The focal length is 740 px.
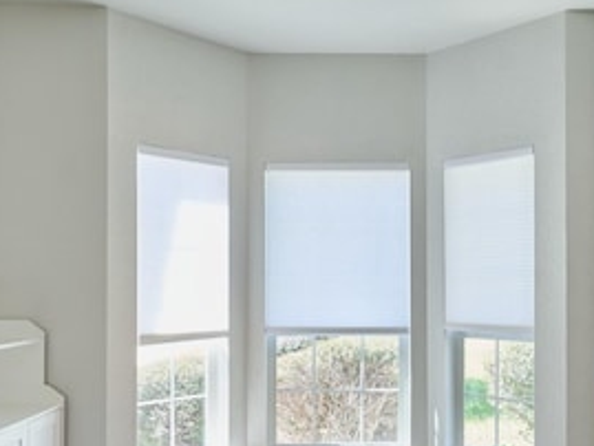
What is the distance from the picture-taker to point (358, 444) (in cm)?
456

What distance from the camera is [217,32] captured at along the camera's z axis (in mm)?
4396

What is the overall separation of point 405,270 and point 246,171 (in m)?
1.17

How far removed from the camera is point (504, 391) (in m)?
4.17

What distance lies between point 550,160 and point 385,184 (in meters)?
1.05

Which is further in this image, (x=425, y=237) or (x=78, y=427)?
(x=425, y=237)

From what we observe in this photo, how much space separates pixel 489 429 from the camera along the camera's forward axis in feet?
13.9

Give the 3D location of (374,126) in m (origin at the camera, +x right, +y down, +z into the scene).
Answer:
(0.49, -0.59, 4.67)

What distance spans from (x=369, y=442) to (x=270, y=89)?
2314 millimetres

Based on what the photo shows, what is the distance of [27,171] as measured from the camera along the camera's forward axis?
4.00m

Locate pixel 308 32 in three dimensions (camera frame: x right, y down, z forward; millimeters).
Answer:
(74, -1083, 4357)

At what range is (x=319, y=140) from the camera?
15.3 feet

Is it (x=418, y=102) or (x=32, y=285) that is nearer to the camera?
(x=32, y=285)

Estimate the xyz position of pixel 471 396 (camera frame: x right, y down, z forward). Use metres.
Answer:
(1.06, 1.05, 4.34)

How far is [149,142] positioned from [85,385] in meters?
1.36

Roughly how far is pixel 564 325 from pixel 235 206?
2055mm

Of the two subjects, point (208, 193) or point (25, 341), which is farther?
point (208, 193)

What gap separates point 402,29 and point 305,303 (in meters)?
1.71

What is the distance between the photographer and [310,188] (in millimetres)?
4645

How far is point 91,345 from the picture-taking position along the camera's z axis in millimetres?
3894

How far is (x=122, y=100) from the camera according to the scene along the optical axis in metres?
4.08
